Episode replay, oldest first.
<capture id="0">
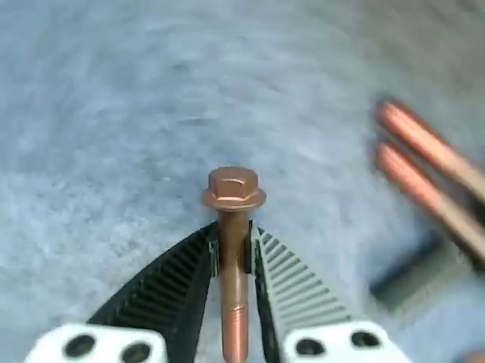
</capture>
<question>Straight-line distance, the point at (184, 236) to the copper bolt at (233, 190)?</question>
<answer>Around 3.3 cm, point to point.</answer>
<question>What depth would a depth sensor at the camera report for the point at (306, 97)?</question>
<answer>About 11.6 cm from the camera.</answer>
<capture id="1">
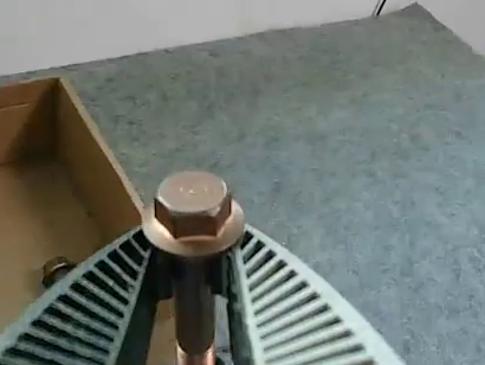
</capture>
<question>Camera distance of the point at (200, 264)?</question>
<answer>I'd say 11.2 cm.</answer>
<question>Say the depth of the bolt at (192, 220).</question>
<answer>It's roughly 10.9 cm from the lens.</answer>
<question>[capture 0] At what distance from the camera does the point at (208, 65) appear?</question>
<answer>Estimated at 11.1 cm.</answer>
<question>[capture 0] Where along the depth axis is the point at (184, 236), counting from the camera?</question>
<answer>12.9 cm.</answer>
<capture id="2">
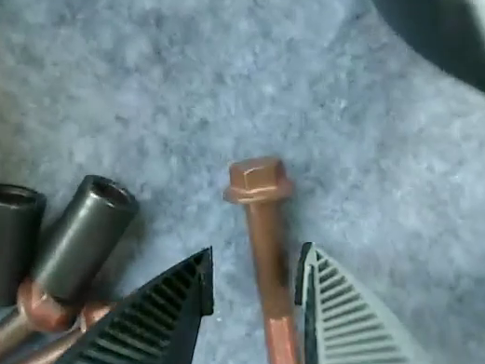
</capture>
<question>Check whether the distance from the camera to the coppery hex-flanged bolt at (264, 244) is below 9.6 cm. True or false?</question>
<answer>False</answer>
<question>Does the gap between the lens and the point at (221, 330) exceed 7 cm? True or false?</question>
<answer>True</answer>
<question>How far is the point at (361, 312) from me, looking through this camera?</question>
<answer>Depth: 9.6 cm.</answer>
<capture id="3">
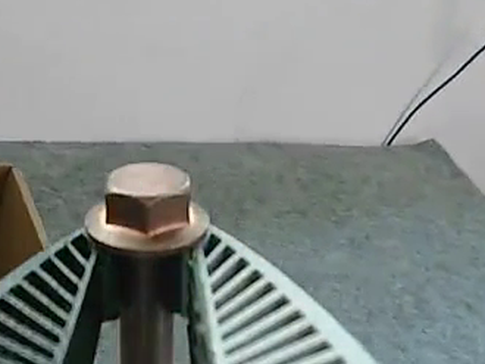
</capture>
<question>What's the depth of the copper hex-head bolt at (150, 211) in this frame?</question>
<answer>The depth is 11.4 cm.</answer>
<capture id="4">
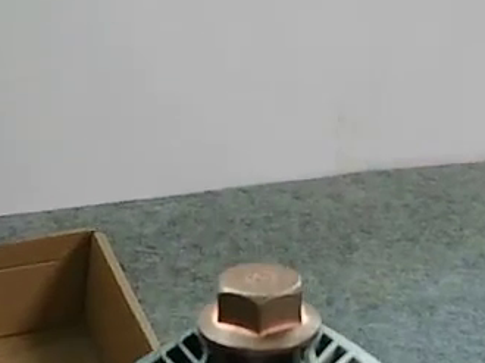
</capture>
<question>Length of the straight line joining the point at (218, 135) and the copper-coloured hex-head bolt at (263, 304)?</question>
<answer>Approximately 38.7 cm.</answer>
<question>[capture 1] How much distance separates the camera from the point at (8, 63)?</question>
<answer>Its depth is about 42.4 cm.</answer>
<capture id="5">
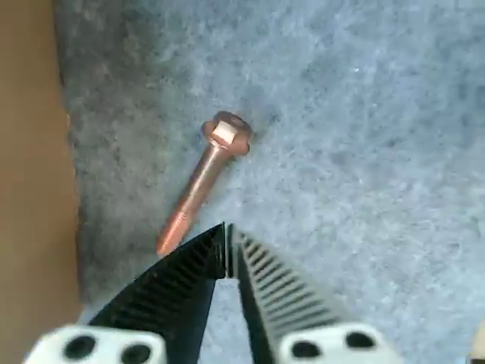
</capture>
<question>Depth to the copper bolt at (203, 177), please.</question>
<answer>13.9 cm from the camera.</answer>
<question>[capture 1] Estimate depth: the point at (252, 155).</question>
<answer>43.2 cm from the camera.</answer>
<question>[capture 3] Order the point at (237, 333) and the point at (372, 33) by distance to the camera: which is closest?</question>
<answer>The point at (237, 333) is nearer the lens.</answer>
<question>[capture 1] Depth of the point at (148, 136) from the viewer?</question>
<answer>Approximately 42.2 cm.</answer>
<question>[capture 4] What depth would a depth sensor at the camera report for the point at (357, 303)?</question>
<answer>Somewhere near 44.9 cm.</answer>
